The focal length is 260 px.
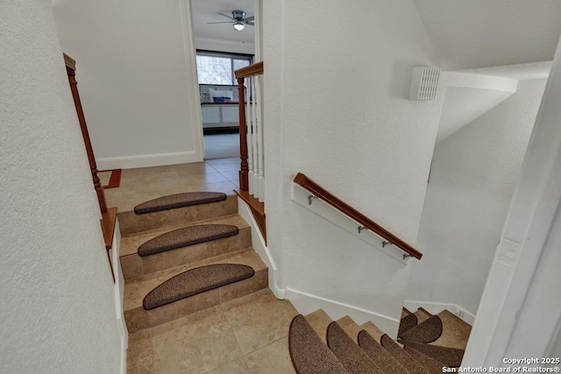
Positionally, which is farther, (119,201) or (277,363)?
(119,201)

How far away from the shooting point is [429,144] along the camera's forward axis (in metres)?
2.10

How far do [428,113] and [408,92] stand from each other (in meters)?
0.29

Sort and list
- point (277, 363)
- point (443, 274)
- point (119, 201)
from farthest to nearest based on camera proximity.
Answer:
point (443, 274), point (119, 201), point (277, 363)

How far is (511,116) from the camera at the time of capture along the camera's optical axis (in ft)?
8.65

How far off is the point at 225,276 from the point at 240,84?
4.55ft

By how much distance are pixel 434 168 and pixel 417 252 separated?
1586mm

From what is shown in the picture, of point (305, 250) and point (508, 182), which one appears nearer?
point (305, 250)

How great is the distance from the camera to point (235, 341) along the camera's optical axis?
60.1 inches

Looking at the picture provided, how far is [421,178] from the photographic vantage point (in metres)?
2.19

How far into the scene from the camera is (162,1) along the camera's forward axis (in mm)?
2764

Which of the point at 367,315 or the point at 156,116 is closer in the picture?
the point at 367,315

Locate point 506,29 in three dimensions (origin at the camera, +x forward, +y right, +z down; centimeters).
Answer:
(150, 129, -90)

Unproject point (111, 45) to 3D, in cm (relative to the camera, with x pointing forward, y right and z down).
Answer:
(268, -173, -145)

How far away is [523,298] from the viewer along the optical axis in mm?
460

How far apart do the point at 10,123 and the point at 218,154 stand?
11.9 feet

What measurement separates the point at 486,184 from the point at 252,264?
110 inches

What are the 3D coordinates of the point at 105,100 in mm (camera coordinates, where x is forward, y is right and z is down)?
(2785, -1863, -924)

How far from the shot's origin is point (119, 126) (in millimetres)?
2910

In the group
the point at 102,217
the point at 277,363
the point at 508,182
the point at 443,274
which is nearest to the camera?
the point at 277,363

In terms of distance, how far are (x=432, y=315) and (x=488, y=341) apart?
3.76 m

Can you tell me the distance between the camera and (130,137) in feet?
9.82

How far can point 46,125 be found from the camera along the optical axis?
0.73 metres
